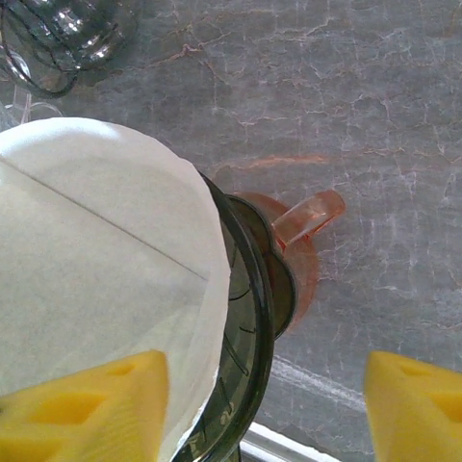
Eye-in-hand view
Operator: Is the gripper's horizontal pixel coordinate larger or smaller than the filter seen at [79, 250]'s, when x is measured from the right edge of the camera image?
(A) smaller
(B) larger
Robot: A
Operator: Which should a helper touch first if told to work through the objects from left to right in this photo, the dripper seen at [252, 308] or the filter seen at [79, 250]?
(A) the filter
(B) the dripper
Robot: A
